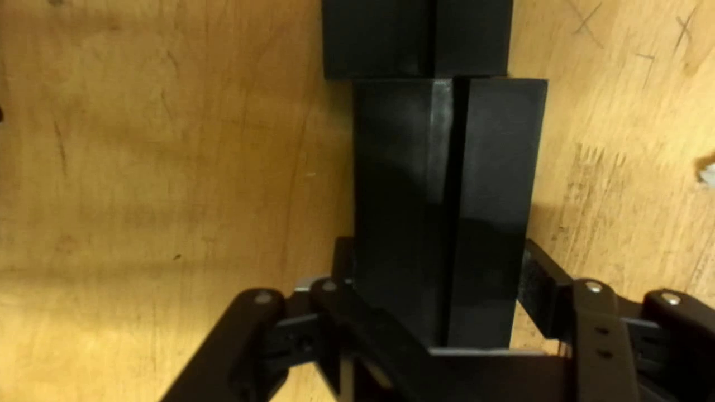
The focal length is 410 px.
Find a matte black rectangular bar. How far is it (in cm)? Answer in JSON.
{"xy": [505, 109], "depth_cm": 13.0}
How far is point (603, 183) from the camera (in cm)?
17.1
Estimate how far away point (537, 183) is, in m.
0.169
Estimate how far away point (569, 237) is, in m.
0.177
